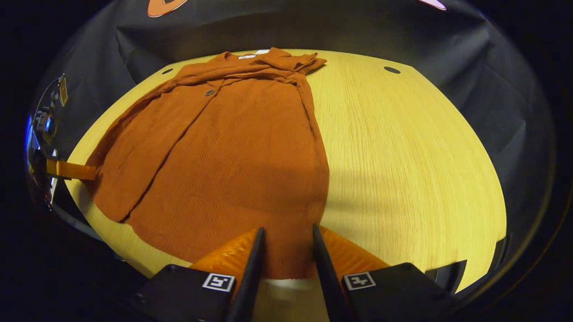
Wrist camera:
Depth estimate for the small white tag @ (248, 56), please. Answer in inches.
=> 21 inches
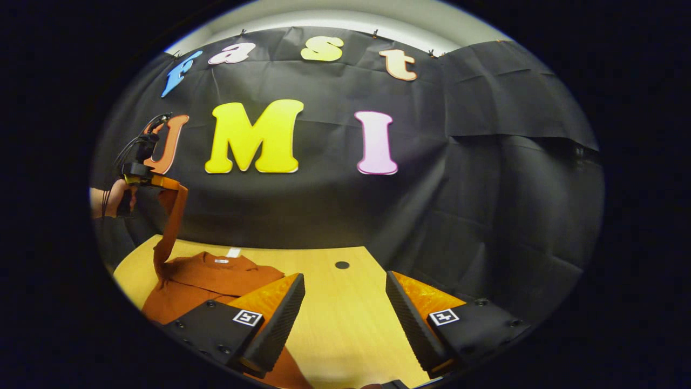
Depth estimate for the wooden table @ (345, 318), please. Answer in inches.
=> 14 inches
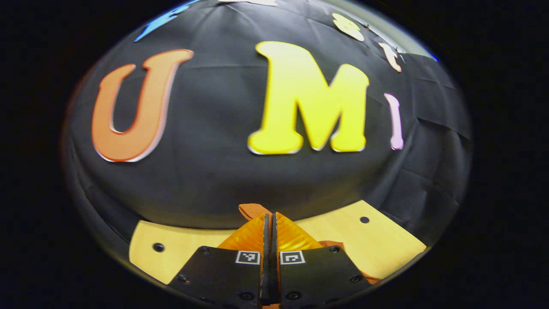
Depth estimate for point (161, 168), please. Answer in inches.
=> 9 inches
